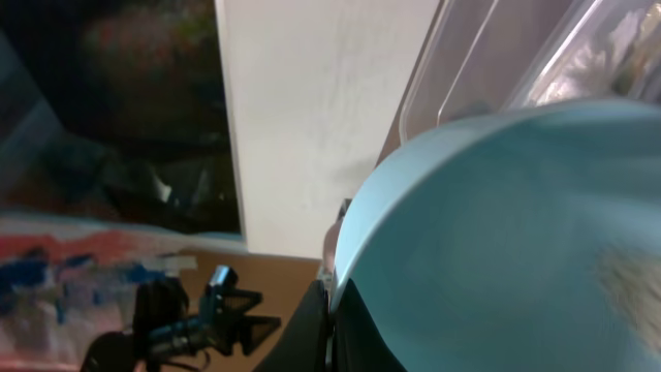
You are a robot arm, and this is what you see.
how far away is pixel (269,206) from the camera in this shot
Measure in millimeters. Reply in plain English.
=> From where the picture was taken, pixel (269,206) is about 1011 millimeters away.
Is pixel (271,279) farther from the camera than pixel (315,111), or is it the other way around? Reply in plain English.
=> Comparing pixel (271,279) with pixel (315,111), the object at greater depth is pixel (271,279).
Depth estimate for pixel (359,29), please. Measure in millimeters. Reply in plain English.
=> Pixel (359,29) appears at a camera distance of 571 millimeters.
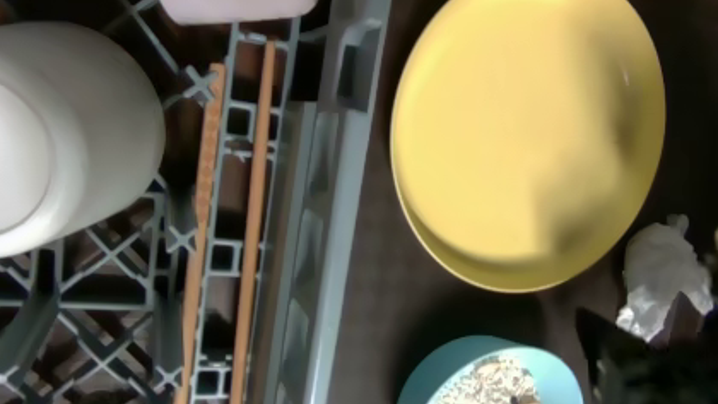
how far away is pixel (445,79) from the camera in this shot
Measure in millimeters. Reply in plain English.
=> From where the picture was taken, pixel (445,79) is about 308 millimeters away.
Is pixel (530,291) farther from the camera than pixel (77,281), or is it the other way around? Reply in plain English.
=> Comparing pixel (530,291) with pixel (77,281), the object at greater depth is pixel (530,291).
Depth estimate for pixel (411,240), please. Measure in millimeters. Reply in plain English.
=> Pixel (411,240) appears at a camera distance of 322 millimeters.
